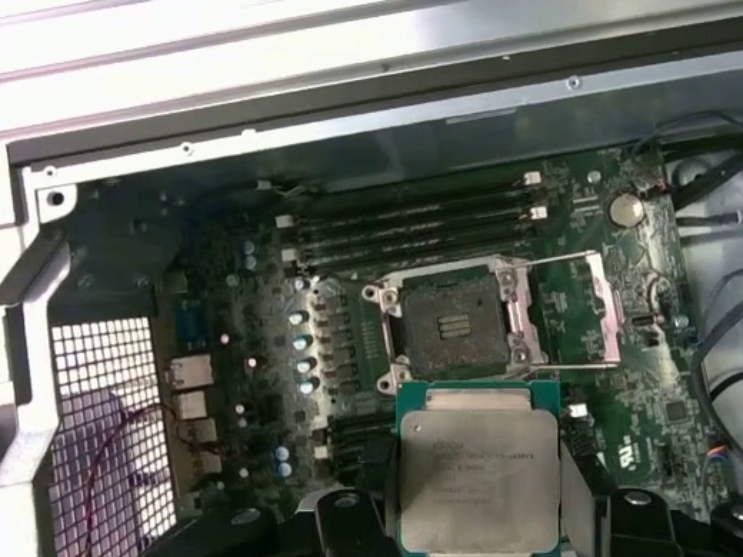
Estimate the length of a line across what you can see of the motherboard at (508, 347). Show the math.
True span ≈ 30.2 cm
Edges: (172, 386), (693, 327)
Span in the image = √((693 - 172)² + (386 - 327)²) = 524 px
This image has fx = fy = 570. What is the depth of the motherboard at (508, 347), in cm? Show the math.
Distance from the camera = focal length · true span / span in the image = 570 · 30.2 / 524 = 32.9 cm
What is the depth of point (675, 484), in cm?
33.2
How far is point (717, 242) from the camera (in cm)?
35.5
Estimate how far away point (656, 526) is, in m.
0.103
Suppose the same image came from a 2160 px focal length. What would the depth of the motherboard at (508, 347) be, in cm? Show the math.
Distance from the camera = focal length · true span / span in the image = 2160 · 30.2 / 524 = 124.5 cm
